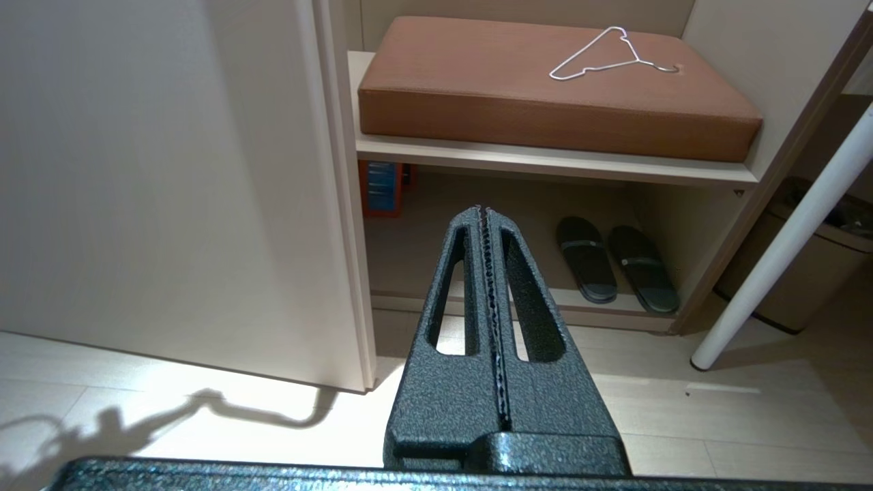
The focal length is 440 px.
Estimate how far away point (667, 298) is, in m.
0.964
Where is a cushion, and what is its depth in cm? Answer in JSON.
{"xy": [545, 88], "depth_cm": 75.8}
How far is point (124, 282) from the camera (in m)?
0.760
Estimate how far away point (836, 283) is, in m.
0.919
